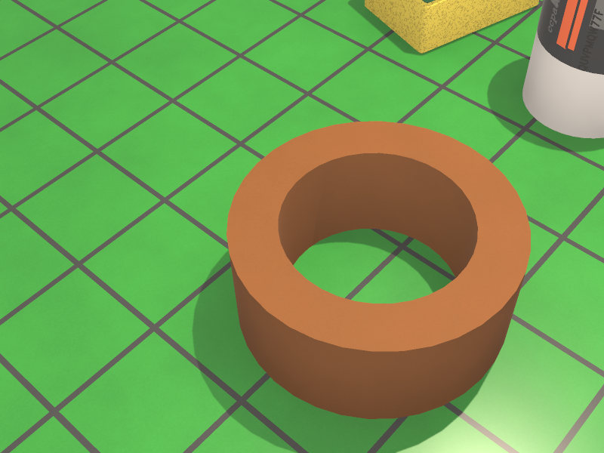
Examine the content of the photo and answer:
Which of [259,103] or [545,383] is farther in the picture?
[259,103]

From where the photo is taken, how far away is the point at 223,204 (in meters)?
0.379

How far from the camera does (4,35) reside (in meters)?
0.472

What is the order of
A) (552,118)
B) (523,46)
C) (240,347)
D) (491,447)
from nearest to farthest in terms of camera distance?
1. (491,447)
2. (240,347)
3. (552,118)
4. (523,46)

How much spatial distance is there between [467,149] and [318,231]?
0.245ft

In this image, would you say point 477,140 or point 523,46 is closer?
point 477,140

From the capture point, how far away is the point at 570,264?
1.152 ft

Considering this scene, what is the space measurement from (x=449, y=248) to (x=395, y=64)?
14.2cm

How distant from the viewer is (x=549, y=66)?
38.8 centimetres

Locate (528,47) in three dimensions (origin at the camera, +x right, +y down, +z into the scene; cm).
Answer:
(12.8, -10.1, 45.3)

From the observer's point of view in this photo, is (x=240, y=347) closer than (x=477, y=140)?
Yes

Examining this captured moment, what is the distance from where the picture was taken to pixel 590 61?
0.370 meters

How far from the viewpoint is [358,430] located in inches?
11.90

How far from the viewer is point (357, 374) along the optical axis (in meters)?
0.282

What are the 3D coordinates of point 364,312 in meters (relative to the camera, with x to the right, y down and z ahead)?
(0.022, 0.030, 0.279)

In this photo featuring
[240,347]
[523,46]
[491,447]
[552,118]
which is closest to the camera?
[491,447]

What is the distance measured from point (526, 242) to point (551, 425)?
0.229ft

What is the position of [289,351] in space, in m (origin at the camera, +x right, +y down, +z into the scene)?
(-0.004, 0.045, 0.289)

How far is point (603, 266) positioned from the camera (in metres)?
0.350

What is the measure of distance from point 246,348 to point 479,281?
10.0 cm

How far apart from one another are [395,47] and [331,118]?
7.0 centimetres

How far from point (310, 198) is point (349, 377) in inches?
3.35

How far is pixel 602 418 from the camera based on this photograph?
0.303m
